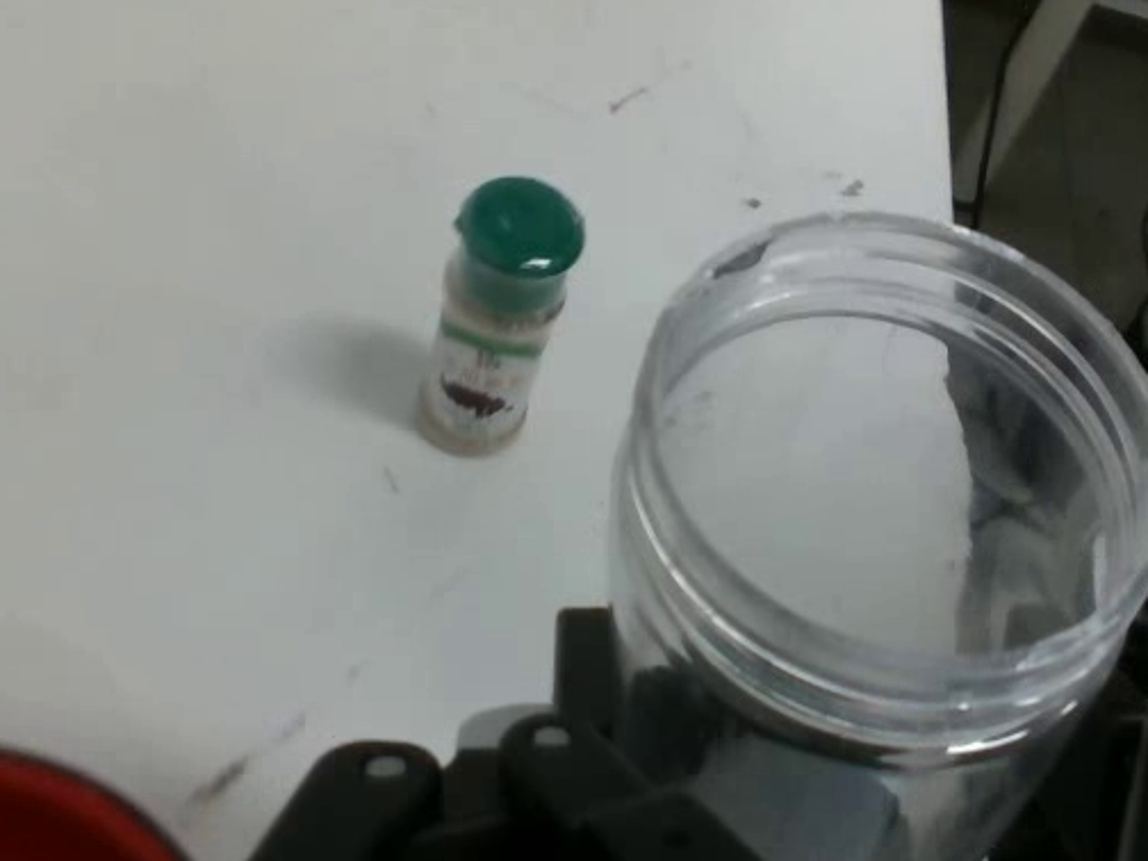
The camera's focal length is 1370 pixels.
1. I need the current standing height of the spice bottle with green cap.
10.2 cm
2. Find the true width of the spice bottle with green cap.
3.3 cm
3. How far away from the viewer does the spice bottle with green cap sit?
39.1 cm
